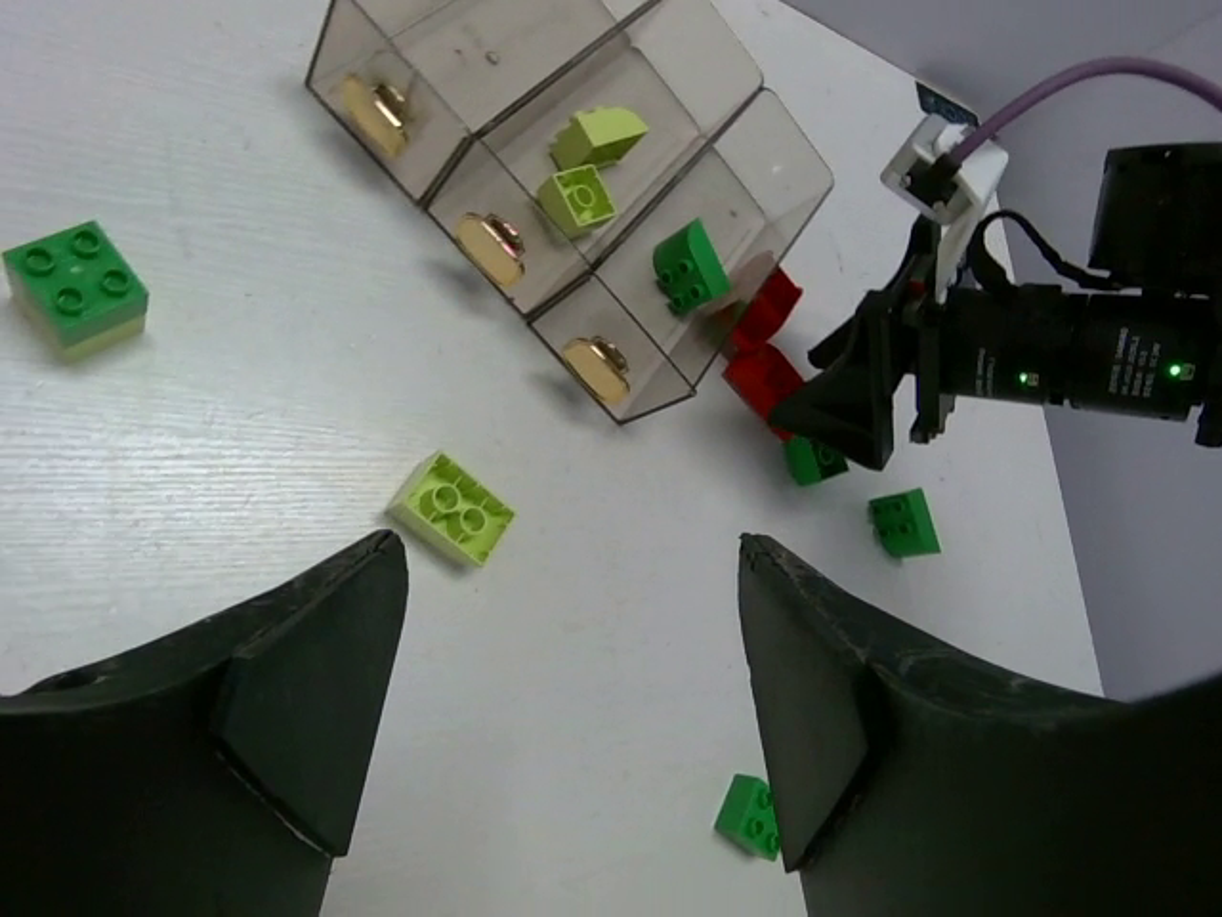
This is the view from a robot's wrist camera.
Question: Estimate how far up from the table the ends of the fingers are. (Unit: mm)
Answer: 208

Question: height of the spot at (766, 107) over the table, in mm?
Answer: 52

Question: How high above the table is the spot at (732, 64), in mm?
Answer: 50

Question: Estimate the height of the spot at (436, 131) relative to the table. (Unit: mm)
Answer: 52

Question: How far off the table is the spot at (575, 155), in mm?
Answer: 19

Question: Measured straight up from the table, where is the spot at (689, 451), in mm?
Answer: 0

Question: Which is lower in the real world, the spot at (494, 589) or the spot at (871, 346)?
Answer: spot at (494, 589)

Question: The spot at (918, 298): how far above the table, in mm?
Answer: 142

